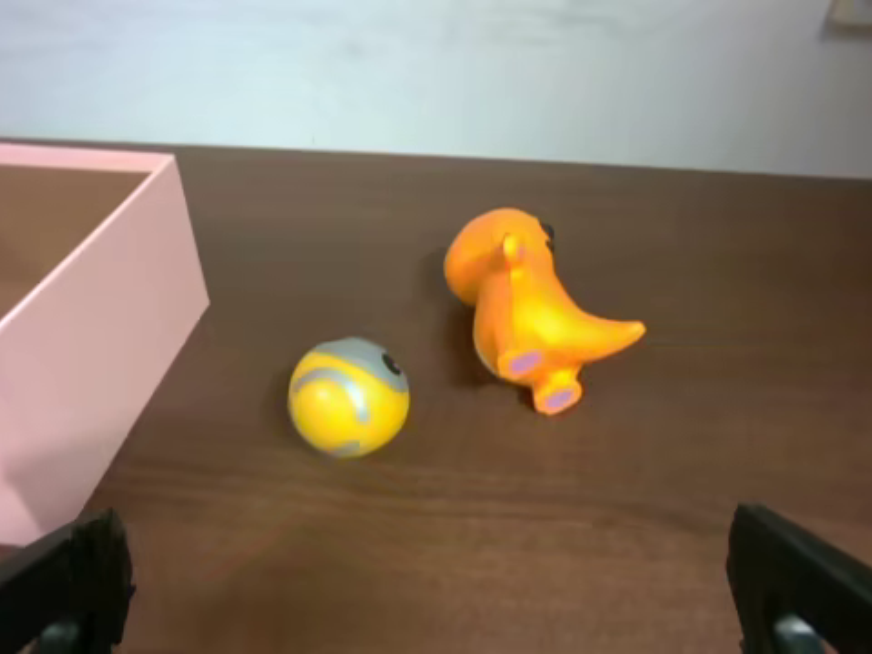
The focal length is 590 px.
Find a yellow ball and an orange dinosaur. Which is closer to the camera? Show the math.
Yellow ball: at (347, 384), depth ≈ 27.8 cm
Orange dinosaur: at (536, 335), depth ≈ 30.7 cm
Comparison: 27.8 < 30.7
Closer to the camera: yellow ball
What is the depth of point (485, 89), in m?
0.56
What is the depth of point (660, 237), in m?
0.48
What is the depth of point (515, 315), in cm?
31.2
